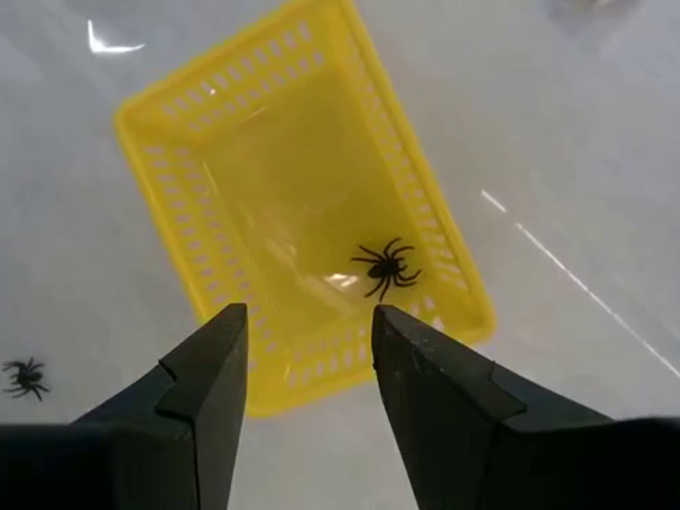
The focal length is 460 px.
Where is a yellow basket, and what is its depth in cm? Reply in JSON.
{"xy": [182, 128], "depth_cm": 23.0}
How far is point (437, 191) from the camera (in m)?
0.176
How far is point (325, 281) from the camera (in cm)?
24.3
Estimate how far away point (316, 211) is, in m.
0.241
